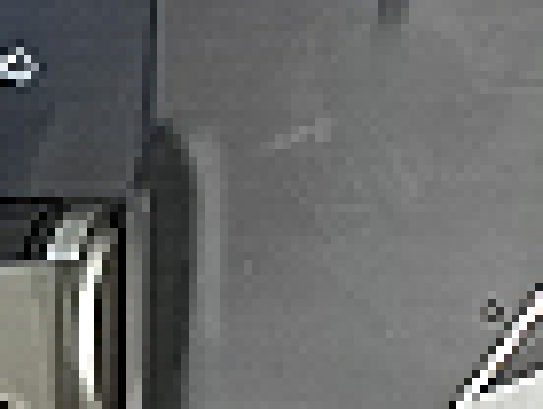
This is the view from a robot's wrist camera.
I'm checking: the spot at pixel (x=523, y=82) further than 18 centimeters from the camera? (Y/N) Y
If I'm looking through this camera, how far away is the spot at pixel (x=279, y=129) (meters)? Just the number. 0.40
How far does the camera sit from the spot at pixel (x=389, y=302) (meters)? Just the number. 0.38
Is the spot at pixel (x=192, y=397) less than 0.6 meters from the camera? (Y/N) Y
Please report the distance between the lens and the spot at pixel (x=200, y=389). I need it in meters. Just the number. 0.38
